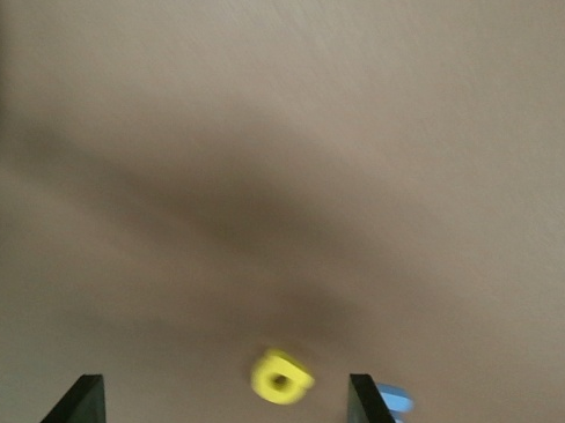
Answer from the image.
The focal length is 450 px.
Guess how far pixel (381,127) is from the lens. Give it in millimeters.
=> 203 millimeters
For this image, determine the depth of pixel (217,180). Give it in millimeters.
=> 203 millimeters
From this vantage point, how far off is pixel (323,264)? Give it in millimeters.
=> 218 millimeters
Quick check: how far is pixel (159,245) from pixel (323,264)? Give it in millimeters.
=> 79 millimeters
